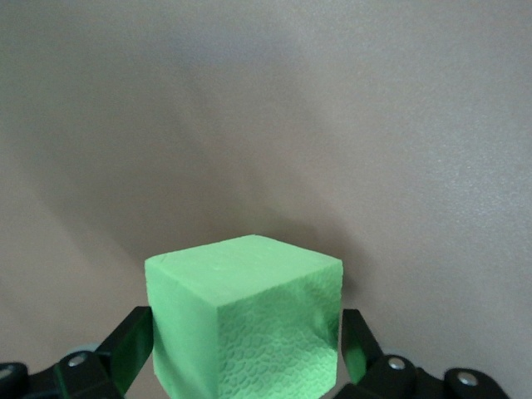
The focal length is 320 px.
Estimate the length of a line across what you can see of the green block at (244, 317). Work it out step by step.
True size ≈ 8.0 cm
Edge pixels: (154, 317), (338, 317)
Size in pixels = 338 − 154 = 184 px
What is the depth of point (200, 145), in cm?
16.8
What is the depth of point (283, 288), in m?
0.118
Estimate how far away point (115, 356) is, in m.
0.115
